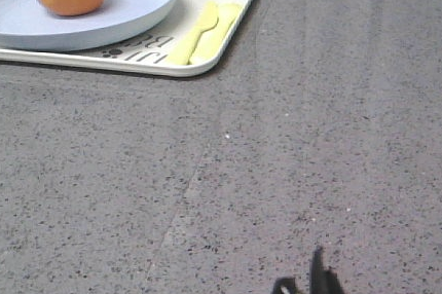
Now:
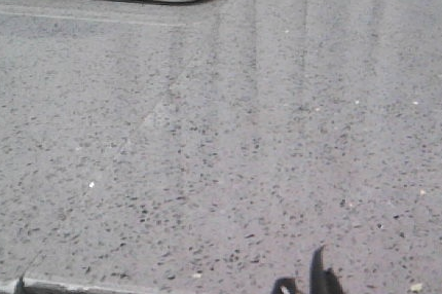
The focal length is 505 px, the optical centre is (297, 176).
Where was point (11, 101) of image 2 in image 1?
[48, 215]
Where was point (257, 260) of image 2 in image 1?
out of view
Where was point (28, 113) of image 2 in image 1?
[64, 231]
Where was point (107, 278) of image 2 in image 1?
out of view
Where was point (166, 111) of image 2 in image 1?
[182, 225]
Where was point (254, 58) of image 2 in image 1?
[257, 152]
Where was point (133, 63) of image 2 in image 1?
[150, 162]
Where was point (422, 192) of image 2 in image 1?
out of view
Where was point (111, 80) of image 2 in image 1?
[132, 186]
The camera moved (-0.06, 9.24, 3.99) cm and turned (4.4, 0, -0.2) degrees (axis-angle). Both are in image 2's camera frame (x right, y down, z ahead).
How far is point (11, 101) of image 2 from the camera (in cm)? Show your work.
In image 1: (48, 215)
Lens distortion: small
Corrected for the turn = (48, 215) rotated by (-4.4, 0, 0.2) degrees = (46, 253)
Shift in y = 253 − 101 = 152 px
Pixels from centre = 253 − 176 = 77 px
Depth = (focal length × move down − pixels from centre × move ahead) / shift = (505 × 9.24 − 77 × 3.99) / 152 = (4666.2 − 307.23) / 152 = 4358.97 / 152 = 28.7 cm
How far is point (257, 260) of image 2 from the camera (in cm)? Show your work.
In image 1: out of view, so can't triangulate
Depth by eye ≈ 19.1 cm
